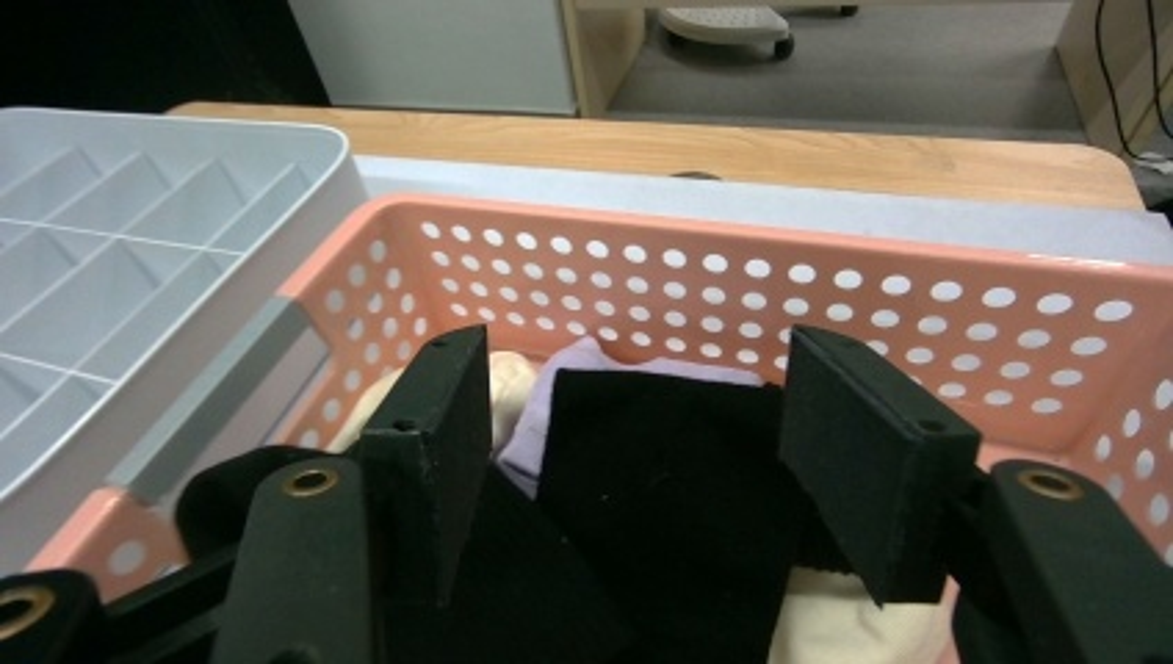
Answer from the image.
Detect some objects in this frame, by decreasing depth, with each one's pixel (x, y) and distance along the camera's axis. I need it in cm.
- white divided tray: [134, 250]; 31.3 cm
- lavender cloth: [521, 457]; 20.1 cm
- pink plastic basket: [1052, 358]; 19.6 cm
- cream cloth: [825, 618]; 18.0 cm
- black cloth: [676, 493]; 17.4 cm
- black cloth: [211, 510]; 16.0 cm

